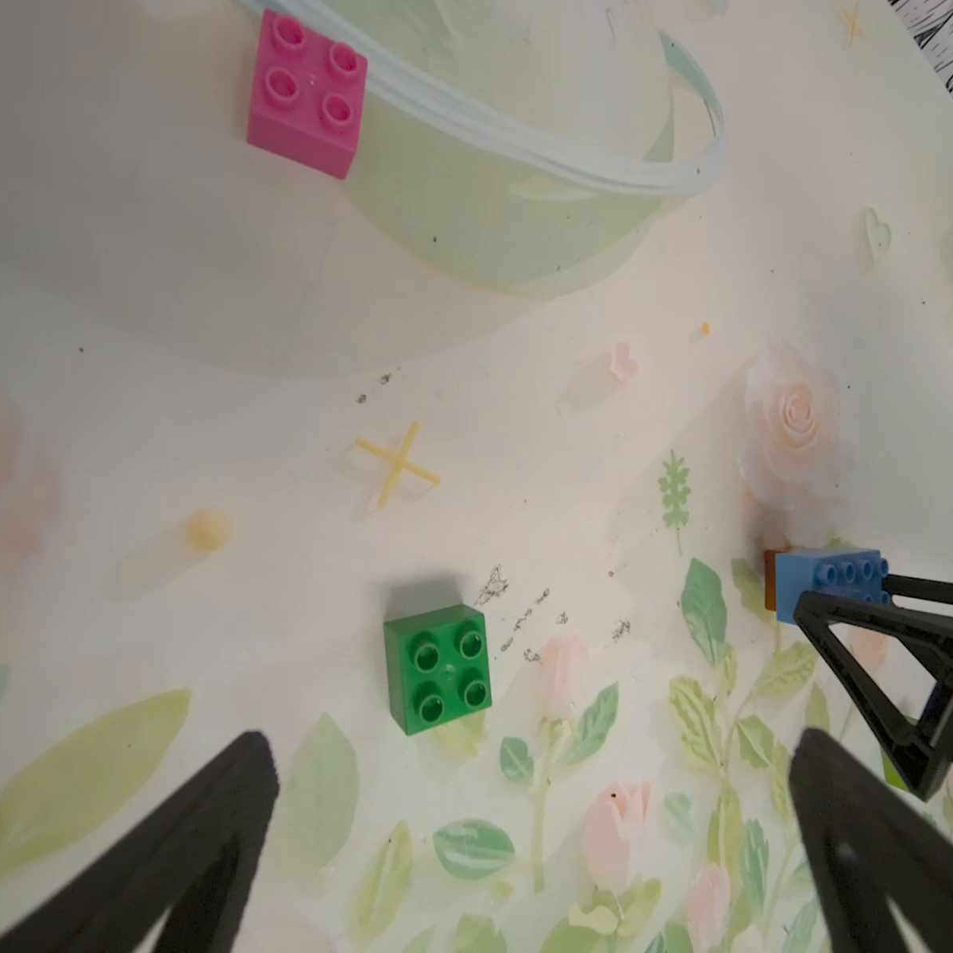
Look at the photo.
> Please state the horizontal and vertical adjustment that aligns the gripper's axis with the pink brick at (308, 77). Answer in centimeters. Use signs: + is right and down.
[-7.2, -11.3]
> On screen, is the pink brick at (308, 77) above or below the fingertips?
above
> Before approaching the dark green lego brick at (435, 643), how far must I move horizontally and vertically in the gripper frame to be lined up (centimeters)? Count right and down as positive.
[-3.4, 4.3]
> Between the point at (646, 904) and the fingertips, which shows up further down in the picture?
the point at (646, 904)
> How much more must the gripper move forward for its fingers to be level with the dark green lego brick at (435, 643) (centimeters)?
7.1
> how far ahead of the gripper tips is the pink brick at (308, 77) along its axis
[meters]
0.137
